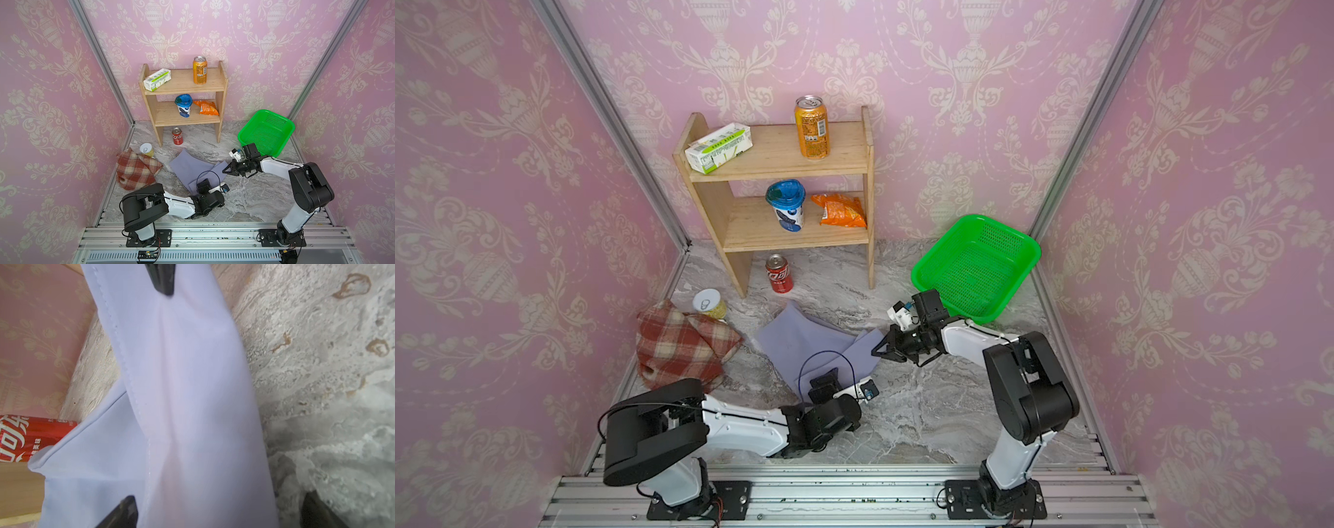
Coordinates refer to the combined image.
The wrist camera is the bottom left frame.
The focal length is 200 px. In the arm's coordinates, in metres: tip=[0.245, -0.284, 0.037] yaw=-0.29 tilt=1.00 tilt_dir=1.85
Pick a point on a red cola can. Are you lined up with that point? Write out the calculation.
Red cola can: pixel (20, 439)
Where the gripper would land if it went straight down: (254, 495)
Error right in the image: about -0.337 m
Error up in the image: about 0.046 m
Image right, in the arm's axes = (cos(yaw), sin(yaw)) = (cos(-0.29), sin(-0.29)) = (0.958, -0.286)
Image up, in the arm's axes = (-sin(yaw), cos(yaw)) = (0.286, 0.958)
Move = error right * image right + error up * image up = -0.337 * (0.958, -0.286) + 0.046 * (0.286, 0.958) = (-0.310, 0.140) m
Goal = tip + move = (0.245, -0.284) + (-0.310, 0.140) = (-0.065, -0.144) m
Length of the move = sqrt((-0.310)^2 + 0.140^2) = 0.340 m
Lined up (within 0.02 m)? 0.340 >= 0.02, so no
